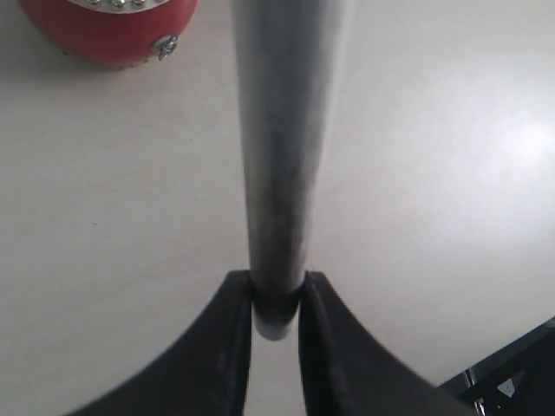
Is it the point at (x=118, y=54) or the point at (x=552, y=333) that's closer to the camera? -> The point at (x=118, y=54).
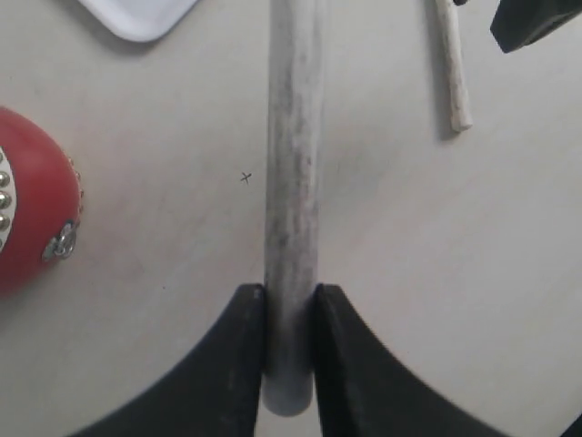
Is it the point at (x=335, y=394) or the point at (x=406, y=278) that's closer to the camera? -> The point at (x=335, y=394).
